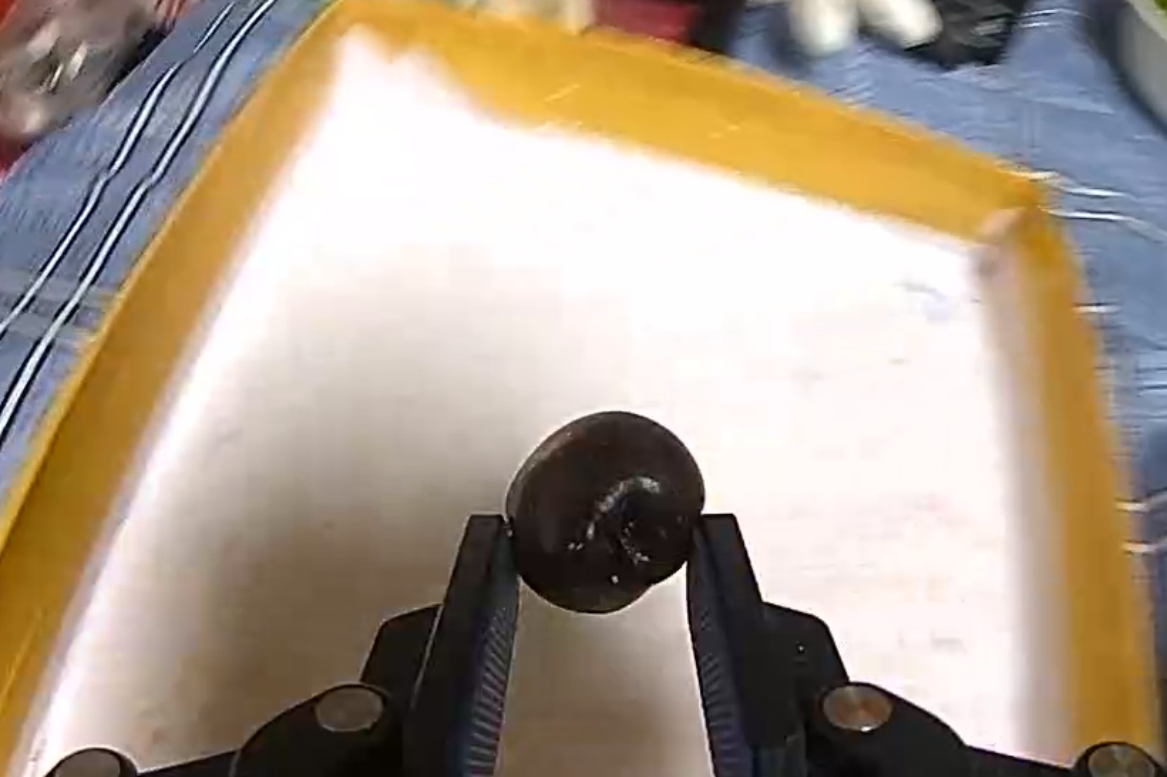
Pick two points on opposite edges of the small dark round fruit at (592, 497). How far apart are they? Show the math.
Physical size ≈ 2.5 cm
Opposite edges: (549, 436), (654, 586)
Size in pixels = √((654 - 549)² + (586 - 436)²) = 183 px
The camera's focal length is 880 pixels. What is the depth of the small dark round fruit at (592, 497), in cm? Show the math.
Distance = focal length · physical size / size in pixels = 880 · 2.5 / 183 = 12.0 cm
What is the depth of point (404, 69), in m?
0.254
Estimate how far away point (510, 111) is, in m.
0.264
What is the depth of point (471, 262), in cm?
23.9
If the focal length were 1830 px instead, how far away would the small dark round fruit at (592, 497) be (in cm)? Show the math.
Distance = focal length · physical size / size in pixels = 1830 · 2.5 / 183 = 25.0 cm
